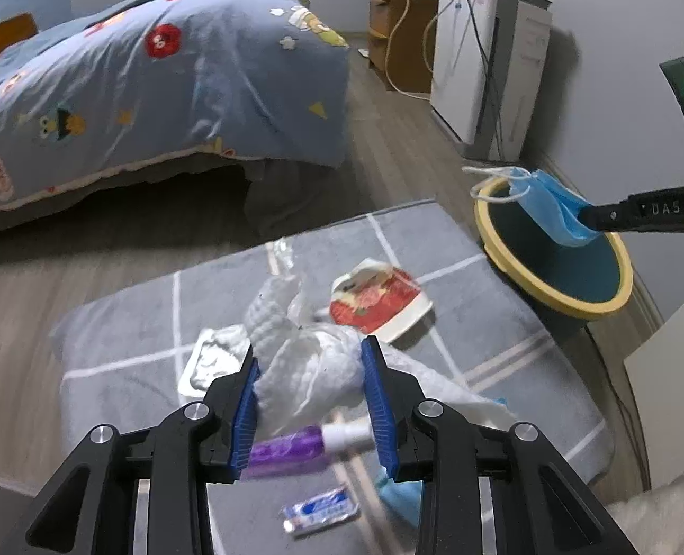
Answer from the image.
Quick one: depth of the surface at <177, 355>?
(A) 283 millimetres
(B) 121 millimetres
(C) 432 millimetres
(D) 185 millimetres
(A) 283 millimetres
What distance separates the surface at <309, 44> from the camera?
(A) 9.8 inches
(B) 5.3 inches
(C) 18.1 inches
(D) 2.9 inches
(C) 18.1 inches
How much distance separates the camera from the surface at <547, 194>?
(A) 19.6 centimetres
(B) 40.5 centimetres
(A) 19.6 centimetres
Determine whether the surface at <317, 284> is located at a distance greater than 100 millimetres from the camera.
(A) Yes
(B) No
(A) Yes
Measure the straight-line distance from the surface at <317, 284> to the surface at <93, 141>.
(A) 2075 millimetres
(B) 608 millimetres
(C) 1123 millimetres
(B) 608 millimetres
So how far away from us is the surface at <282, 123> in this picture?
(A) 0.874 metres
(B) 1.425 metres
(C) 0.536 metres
(C) 0.536 metres
